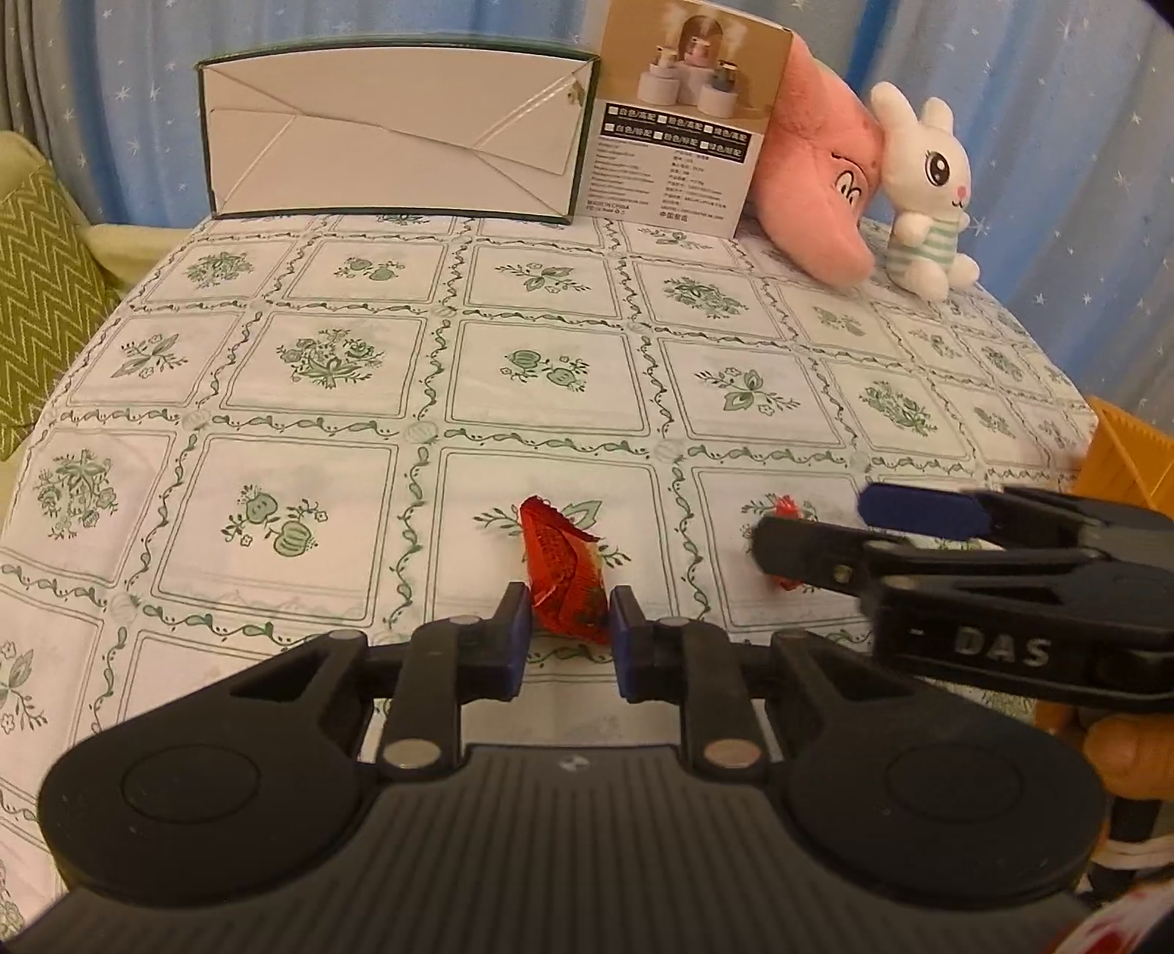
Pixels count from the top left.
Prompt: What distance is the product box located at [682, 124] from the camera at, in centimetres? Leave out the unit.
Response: 32.7

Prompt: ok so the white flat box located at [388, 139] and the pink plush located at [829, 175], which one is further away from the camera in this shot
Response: pink plush

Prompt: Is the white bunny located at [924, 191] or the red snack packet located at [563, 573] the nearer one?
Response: red snack packet

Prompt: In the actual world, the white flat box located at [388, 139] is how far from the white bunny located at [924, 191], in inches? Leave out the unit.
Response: 16.1

